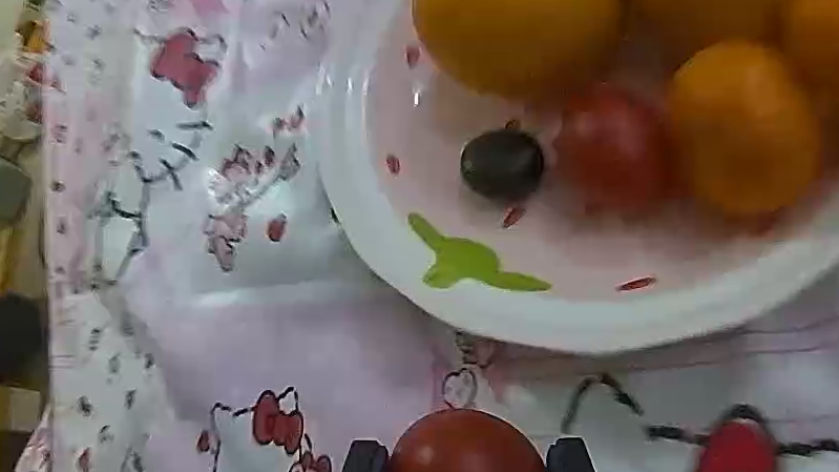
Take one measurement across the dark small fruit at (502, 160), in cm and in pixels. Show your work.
Real span ~ 2.3 cm
Edge pixels: (502, 128), (502, 203)
Span in the image = 203 - 128 = 75 px
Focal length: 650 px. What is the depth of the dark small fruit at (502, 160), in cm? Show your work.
Depth = focal length * real span / span in the image = 650 * 2.3 / 75 = 19.9 cm
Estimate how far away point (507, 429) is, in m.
0.117
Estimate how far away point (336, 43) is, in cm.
22.5
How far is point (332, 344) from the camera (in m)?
0.215
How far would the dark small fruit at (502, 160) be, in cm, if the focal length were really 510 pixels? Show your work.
Depth = focal length * real span / span in the image = 510 * 2.3 / 75 = 15.6 cm
